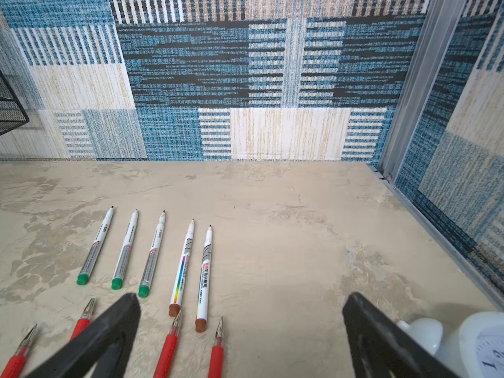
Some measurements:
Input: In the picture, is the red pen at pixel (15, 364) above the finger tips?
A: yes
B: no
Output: B
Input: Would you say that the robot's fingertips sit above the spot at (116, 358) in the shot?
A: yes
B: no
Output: A
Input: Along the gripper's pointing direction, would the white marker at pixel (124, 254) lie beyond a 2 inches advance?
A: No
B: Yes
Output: B
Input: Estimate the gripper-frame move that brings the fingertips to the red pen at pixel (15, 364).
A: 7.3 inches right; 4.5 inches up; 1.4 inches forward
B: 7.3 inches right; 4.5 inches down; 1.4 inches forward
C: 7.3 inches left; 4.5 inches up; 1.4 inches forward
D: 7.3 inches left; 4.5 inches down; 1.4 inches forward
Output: D
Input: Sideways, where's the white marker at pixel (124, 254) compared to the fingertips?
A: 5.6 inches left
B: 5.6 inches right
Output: A
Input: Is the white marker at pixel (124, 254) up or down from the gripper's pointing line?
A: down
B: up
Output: A
